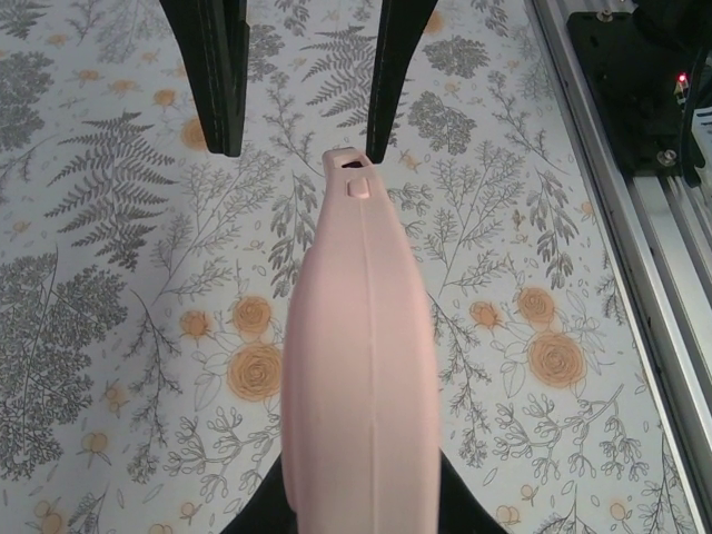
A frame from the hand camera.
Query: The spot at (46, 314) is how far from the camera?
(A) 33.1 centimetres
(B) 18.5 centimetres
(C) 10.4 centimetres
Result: A
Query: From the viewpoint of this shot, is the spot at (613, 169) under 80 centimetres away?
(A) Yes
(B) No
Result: A
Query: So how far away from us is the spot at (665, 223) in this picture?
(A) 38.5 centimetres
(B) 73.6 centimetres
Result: A
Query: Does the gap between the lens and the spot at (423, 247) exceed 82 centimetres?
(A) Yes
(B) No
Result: B
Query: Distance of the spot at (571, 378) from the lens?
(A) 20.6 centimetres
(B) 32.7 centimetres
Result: B
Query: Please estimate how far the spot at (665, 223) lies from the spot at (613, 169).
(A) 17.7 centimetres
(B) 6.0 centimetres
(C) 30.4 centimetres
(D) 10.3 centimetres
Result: B
